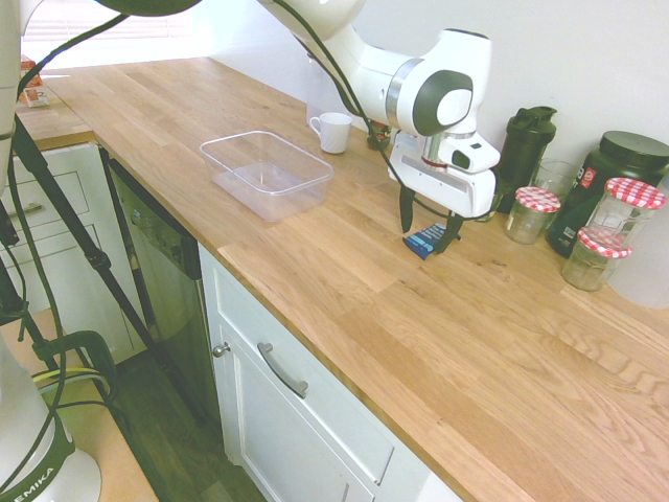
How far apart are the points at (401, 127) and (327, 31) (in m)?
0.20
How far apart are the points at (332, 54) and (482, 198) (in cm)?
29.6
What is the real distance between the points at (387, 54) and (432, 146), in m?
0.15
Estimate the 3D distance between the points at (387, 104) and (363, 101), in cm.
4.6
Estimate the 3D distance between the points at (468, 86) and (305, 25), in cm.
25.2
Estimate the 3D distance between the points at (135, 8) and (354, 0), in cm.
19.7
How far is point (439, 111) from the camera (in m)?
0.51
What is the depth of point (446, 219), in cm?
67.8
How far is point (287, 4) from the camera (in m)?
0.35
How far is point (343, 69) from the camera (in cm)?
54.0
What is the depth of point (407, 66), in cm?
51.7
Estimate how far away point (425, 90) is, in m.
0.50
